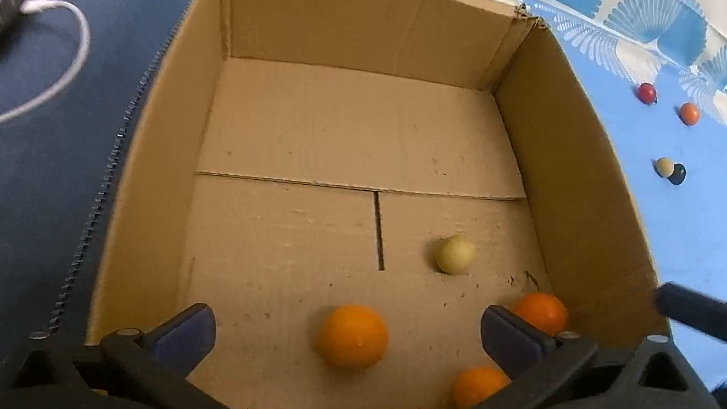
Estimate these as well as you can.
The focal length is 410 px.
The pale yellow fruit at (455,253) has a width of 0.028 m.
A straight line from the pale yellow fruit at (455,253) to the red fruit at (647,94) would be 0.479 m long.
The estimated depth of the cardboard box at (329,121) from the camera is 0.330 m.
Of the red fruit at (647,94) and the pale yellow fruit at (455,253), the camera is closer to the pale yellow fruit.
